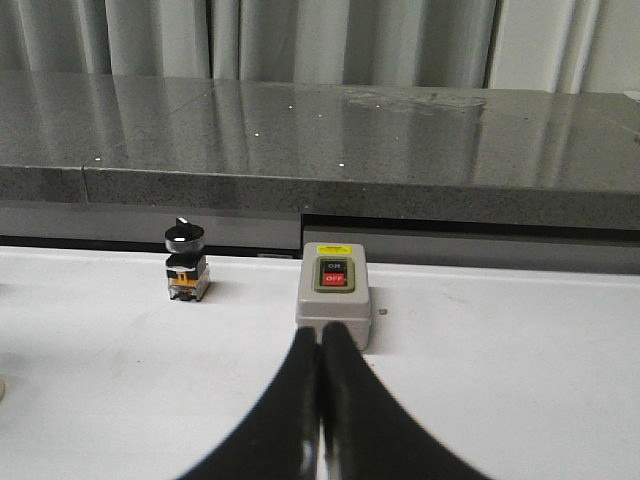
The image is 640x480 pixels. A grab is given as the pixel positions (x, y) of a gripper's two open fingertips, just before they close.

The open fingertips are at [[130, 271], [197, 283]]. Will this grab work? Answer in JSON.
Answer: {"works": false, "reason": "misses"}

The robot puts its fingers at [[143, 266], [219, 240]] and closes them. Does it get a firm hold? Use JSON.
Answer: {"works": true}

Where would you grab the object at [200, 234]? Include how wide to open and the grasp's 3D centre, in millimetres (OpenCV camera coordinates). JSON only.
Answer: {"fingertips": [[154, 253], [214, 257]], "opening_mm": 56, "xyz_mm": [-123, 25, 458]}

